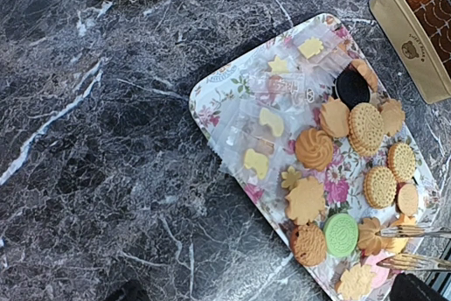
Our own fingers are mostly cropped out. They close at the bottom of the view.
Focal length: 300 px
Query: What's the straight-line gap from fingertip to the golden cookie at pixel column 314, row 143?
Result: ~19.4 cm
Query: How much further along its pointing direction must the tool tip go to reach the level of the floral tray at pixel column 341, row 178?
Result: ~19.6 cm
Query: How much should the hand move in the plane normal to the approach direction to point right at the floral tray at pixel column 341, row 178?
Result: right: 7.5 cm, then down: 7.3 cm
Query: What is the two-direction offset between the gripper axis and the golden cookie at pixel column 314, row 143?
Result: right: 4.2 cm, then down: 2.9 cm
